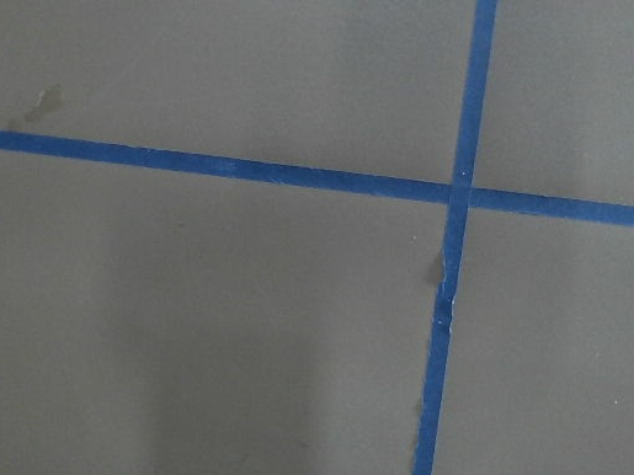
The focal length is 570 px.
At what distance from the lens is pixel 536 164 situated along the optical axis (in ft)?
0.93

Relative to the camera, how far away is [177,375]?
303 millimetres

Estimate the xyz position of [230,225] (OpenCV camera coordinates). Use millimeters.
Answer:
(-45, -6, 298)

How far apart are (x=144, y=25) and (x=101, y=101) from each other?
45 mm

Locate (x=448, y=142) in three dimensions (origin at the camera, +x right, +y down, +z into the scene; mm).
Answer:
(67, -48, 287)

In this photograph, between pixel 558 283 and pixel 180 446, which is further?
pixel 180 446

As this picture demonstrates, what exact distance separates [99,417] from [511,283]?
0.749ft

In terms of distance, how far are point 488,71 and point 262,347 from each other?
0.18 metres

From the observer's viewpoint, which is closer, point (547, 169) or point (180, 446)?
point (547, 169)

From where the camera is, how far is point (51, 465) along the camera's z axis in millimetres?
311

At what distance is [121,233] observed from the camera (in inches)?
11.94

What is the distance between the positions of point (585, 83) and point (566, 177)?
0.157ft

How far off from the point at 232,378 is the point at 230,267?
58 mm

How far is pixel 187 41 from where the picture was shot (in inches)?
11.69

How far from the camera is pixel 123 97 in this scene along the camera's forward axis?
30.1cm

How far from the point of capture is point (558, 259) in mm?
284

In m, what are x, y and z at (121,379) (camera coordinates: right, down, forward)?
(-0.104, 0.076, 0.306)

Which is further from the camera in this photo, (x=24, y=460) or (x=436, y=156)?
(x=24, y=460)

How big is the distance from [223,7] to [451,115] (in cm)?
12.8

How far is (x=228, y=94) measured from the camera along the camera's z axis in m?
0.30

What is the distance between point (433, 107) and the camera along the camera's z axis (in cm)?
28.7
